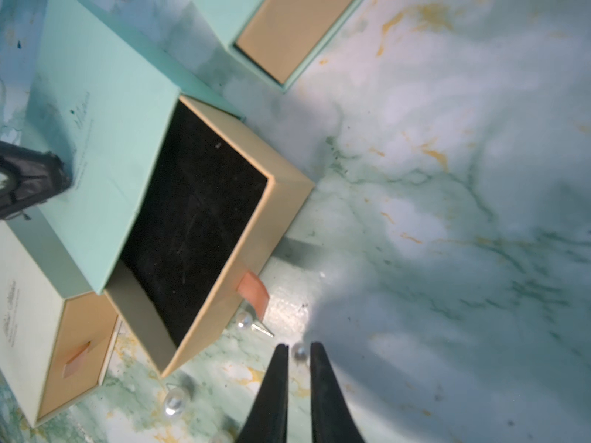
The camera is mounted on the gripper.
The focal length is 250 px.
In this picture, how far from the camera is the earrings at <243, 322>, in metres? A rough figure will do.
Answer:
It's 0.11 metres away.
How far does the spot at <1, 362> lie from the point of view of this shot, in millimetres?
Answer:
It's roughly 157 millimetres from the lens.
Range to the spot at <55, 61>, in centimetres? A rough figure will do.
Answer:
About 11 centimetres from the camera.
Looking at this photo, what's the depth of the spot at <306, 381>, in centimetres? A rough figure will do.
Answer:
Estimated at 11 centimetres.
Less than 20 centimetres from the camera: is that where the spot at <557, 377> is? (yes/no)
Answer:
Yes
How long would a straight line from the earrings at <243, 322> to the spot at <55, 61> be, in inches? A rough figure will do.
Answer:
Looks like 5 inches.
